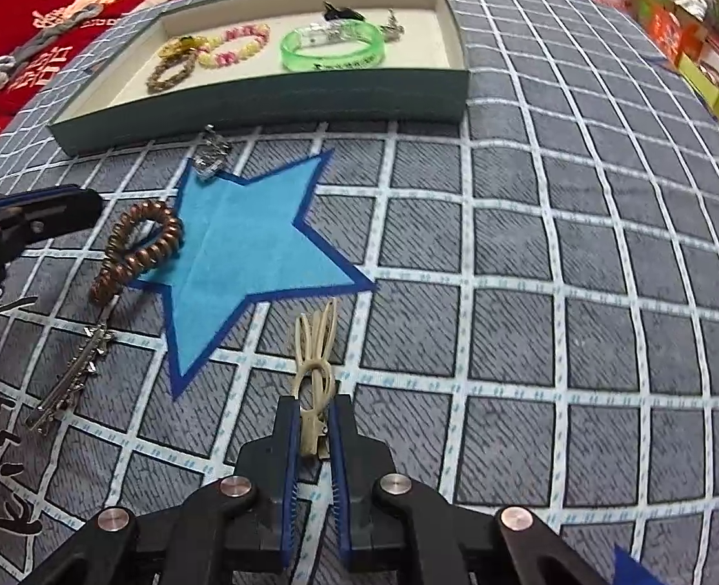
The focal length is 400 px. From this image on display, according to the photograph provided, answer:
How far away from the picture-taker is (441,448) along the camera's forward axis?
122 millimetres

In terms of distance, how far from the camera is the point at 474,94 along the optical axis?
219mm

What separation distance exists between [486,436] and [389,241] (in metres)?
0.087

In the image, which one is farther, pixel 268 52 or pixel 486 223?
pixel 268 52

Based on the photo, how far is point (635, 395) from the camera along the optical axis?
4.85 inches

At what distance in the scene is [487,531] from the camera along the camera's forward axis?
6.7 cm

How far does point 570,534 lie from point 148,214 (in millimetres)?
218

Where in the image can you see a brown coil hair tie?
(141, 249)

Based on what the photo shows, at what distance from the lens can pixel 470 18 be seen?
11.52 inches

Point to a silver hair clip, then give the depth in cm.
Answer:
(76, 378), 13.9 cm

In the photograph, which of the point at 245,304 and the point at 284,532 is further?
the point at 245,304

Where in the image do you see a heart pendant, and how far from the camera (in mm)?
[213,155], 207 mm

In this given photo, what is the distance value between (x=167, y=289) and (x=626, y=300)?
20.2 cm

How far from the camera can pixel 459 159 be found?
190 mm

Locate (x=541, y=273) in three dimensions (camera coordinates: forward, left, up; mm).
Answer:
(153, -76, 8)

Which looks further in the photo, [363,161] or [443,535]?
[363,161]

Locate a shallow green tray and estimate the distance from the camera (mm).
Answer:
(257,100), 200 mm

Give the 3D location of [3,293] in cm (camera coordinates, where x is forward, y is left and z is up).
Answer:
(17.4, 22.0, 0.2)

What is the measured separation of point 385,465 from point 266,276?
99 mm

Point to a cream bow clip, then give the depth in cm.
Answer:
[315, 365], 13.8 cm

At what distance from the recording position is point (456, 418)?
0.127m

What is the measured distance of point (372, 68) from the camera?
17.9 centimetres
